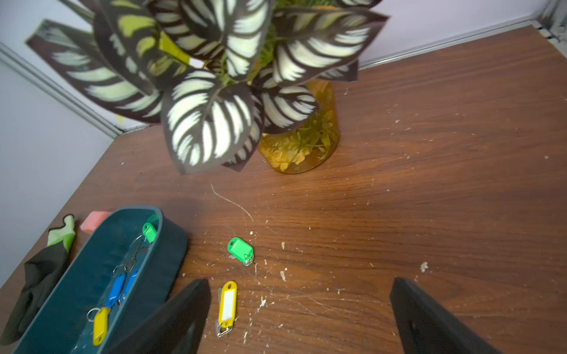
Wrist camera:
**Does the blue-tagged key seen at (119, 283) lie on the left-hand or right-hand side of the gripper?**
Left for the blue-tagged key seen at (119, 283).

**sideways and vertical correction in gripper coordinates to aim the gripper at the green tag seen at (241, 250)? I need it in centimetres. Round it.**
The gripper should go 8 centimetres left and 13 centimetres down.

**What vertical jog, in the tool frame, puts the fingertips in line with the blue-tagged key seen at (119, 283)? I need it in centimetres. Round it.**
It's 22 centimetres down in the gripper's frame.

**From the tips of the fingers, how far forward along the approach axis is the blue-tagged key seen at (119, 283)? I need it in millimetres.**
Around 165 millimetres to go.

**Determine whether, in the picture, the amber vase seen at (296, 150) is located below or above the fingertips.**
The amber vase seen at (296, 150) appears above the fingertips in the picture.

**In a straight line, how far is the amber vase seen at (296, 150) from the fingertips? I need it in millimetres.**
Something like 224 millimetres.

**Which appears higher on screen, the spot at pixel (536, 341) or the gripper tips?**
In the image, the gripper tips appear higher than the spot at pixel (536, 341).

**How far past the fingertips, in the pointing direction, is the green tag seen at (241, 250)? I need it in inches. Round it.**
6 inches or so.

